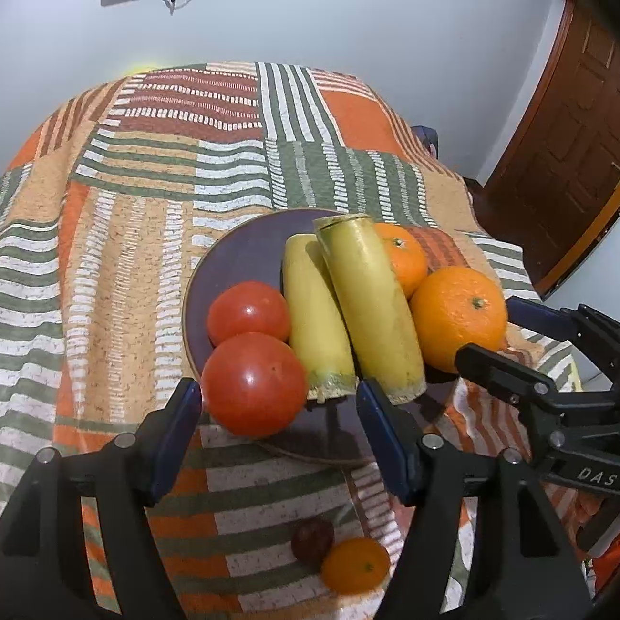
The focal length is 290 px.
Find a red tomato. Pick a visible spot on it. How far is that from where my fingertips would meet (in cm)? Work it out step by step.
Where the fingertips would meet: pixel (280, 384), depth ≈ 13.1 cm
Red tomato: pixel (254, 377), depth ≈ 11.8 cm
Ahead = object depth - fingertip depth = 11.8 - 13.1 = -1.3 cm
Right of the fingertips ≈ -1.1 cm
Down from the fingertips ≈ -0.6 cm
Distance = √(ahead² + right² + down²) = √((-1.3)² + (-1.1)² + (-0.6)²) = 1.8 cm
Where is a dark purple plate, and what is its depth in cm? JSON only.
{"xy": [325, 433], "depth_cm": 15.0}
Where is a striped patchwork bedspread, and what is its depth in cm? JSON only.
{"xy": [45, 332], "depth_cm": 16.0}
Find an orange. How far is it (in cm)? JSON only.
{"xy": [458, 306], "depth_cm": 13.9}
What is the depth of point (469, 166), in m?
1.554
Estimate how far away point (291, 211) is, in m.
0.229
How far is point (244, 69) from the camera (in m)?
0.362
